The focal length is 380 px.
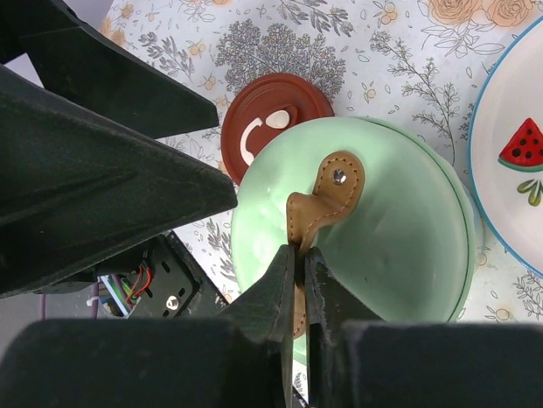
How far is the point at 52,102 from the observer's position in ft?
0.35

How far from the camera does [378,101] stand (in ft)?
1.02

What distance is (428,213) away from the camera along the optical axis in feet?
0.41

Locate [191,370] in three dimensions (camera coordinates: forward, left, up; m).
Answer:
(0.031, 0.007, -0.014)

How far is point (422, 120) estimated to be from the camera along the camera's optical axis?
0.950 feet

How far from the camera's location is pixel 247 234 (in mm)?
170

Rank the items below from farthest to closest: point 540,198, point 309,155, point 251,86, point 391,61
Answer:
point 251,86 > point 391,61 > point 540,198 > point 309,155

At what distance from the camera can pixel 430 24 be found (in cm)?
28.9

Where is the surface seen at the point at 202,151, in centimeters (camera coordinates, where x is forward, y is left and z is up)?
(41.2, 7.2, 5.6)

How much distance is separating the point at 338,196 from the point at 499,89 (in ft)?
0.62

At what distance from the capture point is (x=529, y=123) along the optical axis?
243mm

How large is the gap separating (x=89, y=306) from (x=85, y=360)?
0.53 m

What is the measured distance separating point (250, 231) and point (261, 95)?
21.4cm

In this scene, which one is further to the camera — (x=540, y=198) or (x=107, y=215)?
(x=540, y=198)

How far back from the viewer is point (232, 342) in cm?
3.6

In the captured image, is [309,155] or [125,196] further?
[309,155]

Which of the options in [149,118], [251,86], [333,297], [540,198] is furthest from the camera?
[251,86]

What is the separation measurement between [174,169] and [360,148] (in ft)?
0.22

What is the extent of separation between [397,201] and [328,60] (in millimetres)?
242

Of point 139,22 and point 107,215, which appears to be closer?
point 107,215

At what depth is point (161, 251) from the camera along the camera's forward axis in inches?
16.81

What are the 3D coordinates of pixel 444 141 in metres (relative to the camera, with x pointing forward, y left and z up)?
(0.280, -0.133, 0.048)

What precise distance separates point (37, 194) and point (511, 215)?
26.8 cm
